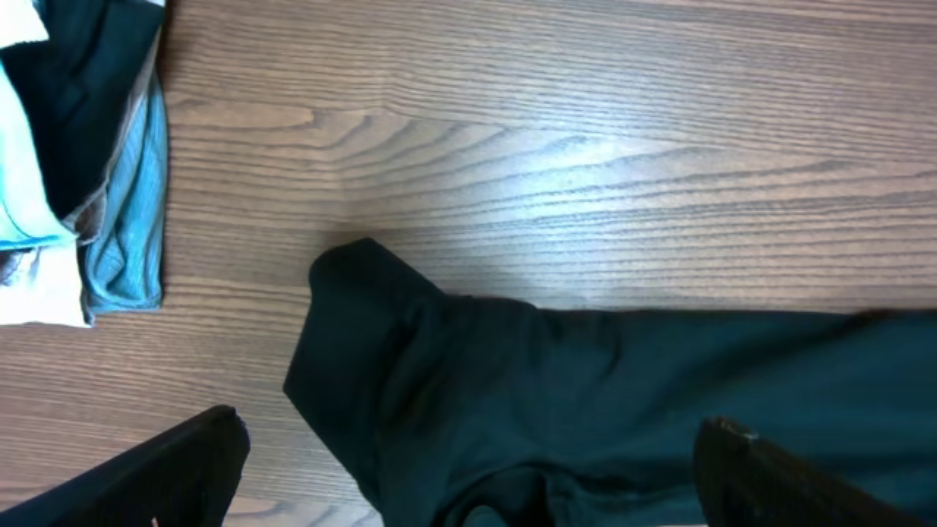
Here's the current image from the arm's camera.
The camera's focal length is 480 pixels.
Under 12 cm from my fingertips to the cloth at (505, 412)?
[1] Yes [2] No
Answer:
[2] No
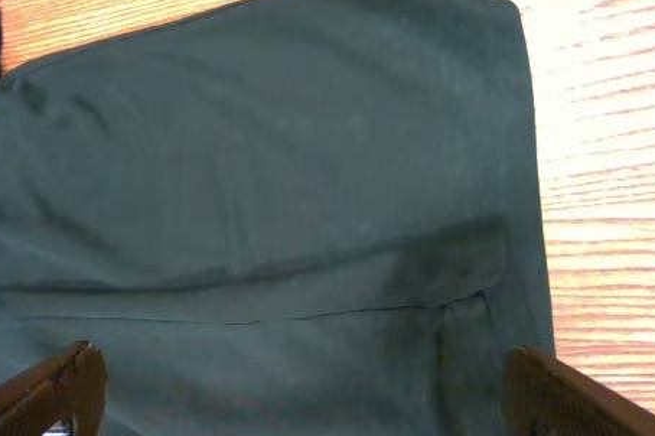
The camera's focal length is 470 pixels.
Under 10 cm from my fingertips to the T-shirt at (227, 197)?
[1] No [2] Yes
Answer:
[1] No
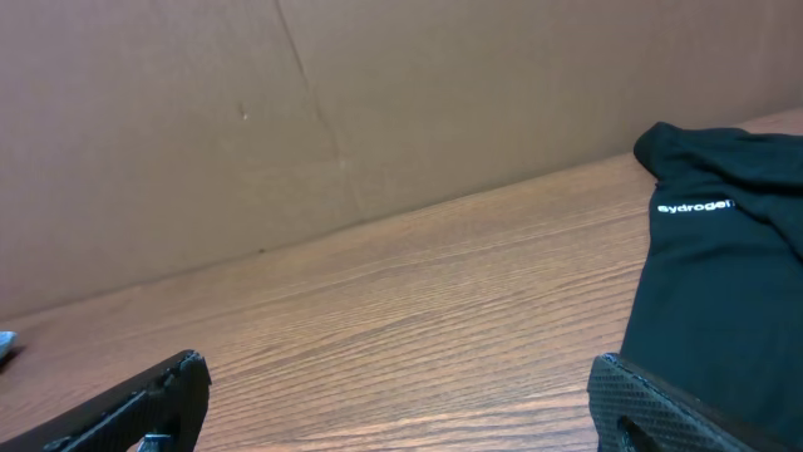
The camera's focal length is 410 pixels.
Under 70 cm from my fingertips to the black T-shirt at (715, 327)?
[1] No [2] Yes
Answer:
[2] Yes
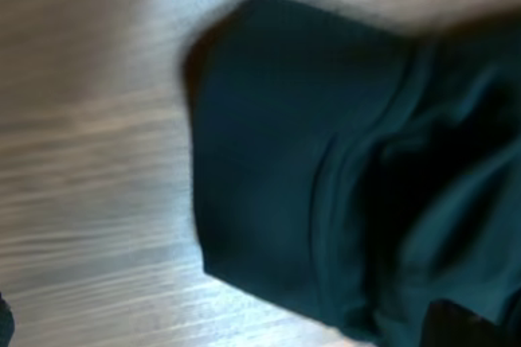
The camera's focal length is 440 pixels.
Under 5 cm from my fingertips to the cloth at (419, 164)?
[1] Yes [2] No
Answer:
[2] No
